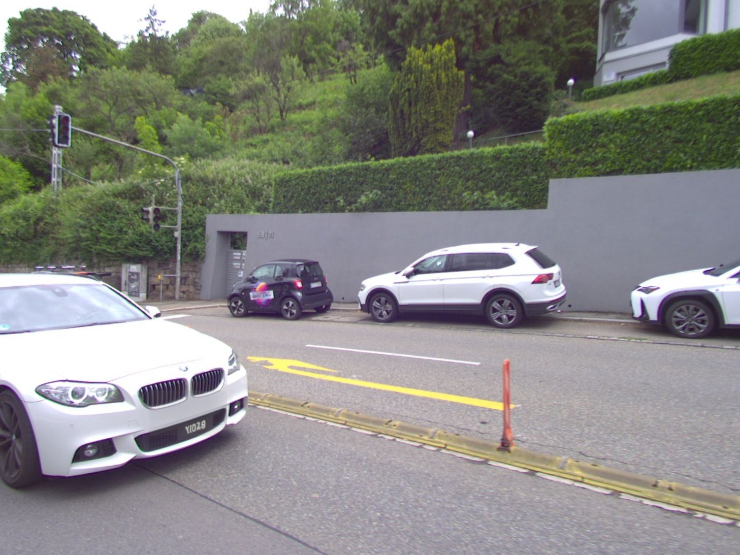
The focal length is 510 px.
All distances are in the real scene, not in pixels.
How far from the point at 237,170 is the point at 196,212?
3.86 m

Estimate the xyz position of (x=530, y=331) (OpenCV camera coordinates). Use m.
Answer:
(3.13, 1.02, 10.39)

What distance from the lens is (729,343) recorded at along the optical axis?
8.68 meters

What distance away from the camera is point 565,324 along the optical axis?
11.1m

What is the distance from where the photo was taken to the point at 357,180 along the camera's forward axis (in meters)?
16.5

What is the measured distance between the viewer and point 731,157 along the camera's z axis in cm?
1141

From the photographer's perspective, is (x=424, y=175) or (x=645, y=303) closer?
(x=645, y=303)

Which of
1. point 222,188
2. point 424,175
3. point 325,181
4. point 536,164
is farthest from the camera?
point 222,188

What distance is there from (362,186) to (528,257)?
7.17 metres

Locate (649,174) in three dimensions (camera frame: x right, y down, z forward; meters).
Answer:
(6.11, -2.21, 11.81)

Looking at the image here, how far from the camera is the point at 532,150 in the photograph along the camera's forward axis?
1376cm

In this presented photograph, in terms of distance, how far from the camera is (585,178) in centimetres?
1245

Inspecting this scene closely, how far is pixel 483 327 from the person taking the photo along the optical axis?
11.0 m

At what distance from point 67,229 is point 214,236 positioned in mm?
7548

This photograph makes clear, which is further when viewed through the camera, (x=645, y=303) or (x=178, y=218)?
(x=178, y=218)

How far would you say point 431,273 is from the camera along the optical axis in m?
11.3

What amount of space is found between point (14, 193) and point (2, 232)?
2753 millimetres

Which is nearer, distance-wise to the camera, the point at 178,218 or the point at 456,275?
the point at 456,275

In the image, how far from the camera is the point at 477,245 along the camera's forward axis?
1155 centimetres

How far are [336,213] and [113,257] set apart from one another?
366 inches

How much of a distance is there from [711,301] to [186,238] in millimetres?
16385

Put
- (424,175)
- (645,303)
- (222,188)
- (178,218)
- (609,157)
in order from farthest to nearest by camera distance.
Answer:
1. (222,188)
2. (178,218)
3. (424,175)
4. (609,157)
5. (645,303)

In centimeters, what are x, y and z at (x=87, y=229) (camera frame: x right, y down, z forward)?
(-1153, -189, 1961)
